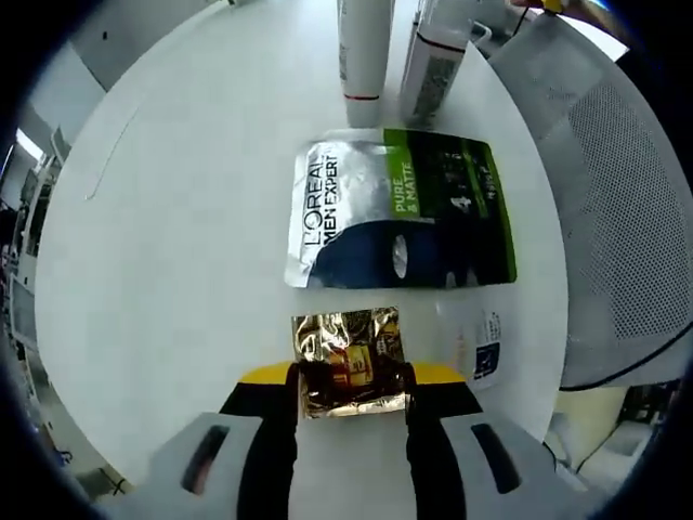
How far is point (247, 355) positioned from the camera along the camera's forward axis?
0.125 meters

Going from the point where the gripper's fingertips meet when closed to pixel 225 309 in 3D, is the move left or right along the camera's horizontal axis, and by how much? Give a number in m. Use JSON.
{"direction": "left", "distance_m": 0.079}

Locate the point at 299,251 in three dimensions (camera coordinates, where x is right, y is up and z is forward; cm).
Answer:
(-3.1, 0.5, 13.6)

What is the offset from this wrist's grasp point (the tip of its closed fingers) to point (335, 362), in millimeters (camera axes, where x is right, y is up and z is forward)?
(-6, -6, -8)

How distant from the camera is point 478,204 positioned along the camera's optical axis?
0.144m

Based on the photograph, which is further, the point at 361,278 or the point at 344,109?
the point at 344,109

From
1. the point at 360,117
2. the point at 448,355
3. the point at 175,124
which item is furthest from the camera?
the point at 175,124

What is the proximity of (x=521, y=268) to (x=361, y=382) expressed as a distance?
139 millimetres

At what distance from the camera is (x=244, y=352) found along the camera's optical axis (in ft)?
0.412

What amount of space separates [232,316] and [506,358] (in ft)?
0.622

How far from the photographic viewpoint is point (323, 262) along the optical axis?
0.431 ft

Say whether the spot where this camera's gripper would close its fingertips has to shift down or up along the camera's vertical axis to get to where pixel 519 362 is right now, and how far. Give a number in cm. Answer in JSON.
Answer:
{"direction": "down", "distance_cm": 2.6}

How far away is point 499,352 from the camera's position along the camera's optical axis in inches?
4.93

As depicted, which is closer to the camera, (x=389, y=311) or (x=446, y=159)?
(x=389, y=311)

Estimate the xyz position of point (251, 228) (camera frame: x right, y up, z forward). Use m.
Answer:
(-0.066, 0.021, 0.142)

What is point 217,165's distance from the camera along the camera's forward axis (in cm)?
15.4

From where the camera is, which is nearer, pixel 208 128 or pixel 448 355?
pixel 448 355

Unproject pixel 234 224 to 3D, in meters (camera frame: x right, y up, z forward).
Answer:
(-0.081, 0.024, 0.143)

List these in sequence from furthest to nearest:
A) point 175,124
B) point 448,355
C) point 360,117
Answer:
point 175,124 > point 360,117 > point 448,355

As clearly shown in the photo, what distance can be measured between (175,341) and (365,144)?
20.3cm

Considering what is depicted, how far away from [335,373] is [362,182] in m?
0.117

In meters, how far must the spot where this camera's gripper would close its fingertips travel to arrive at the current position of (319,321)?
0.022

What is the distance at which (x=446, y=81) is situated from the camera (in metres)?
0.106

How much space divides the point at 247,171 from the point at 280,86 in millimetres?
111

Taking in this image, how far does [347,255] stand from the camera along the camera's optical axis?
132 millimetres

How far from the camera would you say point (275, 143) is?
0.514ft

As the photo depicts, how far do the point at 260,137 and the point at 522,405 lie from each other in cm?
30.6
